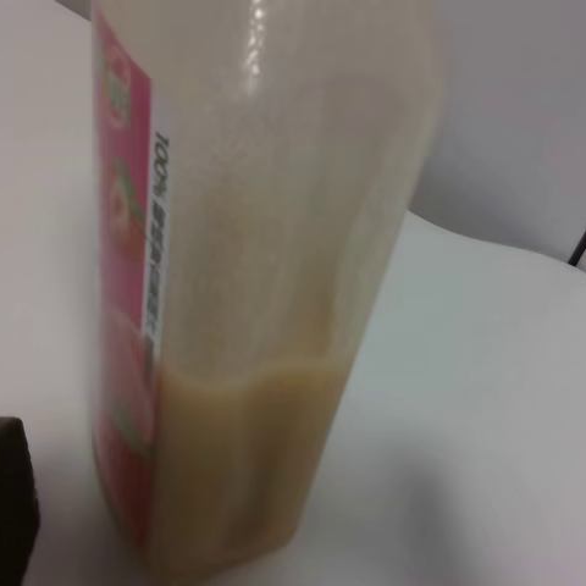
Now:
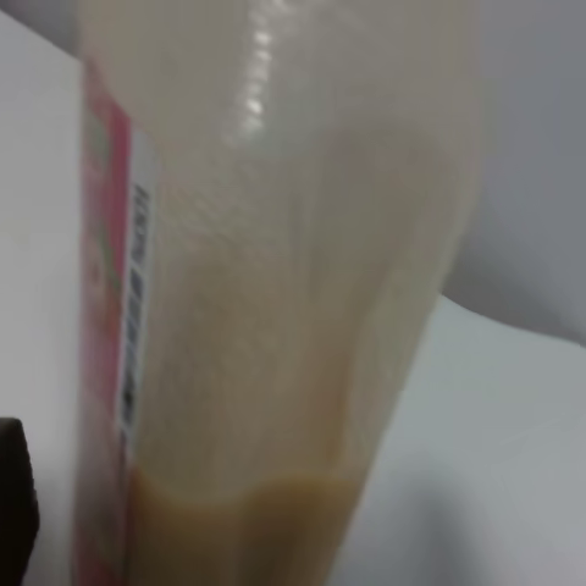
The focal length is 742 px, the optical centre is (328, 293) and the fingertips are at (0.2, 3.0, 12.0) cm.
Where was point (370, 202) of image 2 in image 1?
[347, 135]
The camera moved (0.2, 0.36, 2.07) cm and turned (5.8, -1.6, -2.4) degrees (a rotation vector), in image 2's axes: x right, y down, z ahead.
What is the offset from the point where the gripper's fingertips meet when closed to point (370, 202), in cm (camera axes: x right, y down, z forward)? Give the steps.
In image 1: (347, 135)
Lens distortion: small, but the shift is too small to rely on once the turn is undone
Estimated depth ~ 30.3 cm
Right of the camera = (x - centre x) * depth / focal length = (370 - 328) * 30.3 / 742 = 1.7 cm
Down from the camera = (y - centre y) * depth / focal length = (202 - 293) * 30.3 / 742 = -3.7 cm
From the fingertips = (right, down, depth) - fingertips = (1.7, -3.7, 30.3) - (0.2, 3.0, 12.0) = (1.5, -6.7, 18.3) cm
Between the fingers? no
